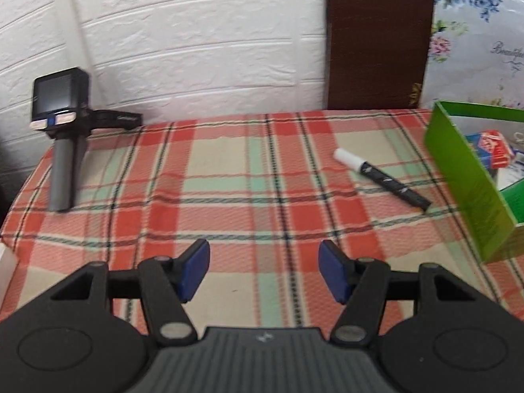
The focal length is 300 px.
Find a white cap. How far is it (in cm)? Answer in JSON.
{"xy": [348, 160], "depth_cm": 33.9}
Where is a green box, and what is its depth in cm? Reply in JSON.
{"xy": [465, 179], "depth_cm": 26.9}
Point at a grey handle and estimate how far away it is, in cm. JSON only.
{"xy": [62, 143], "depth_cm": 30.8}
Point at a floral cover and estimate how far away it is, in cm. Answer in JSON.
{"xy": [449, 40], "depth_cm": 36.5}
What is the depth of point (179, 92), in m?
0.430
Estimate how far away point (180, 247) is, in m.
0.269
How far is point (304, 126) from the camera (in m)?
0.412
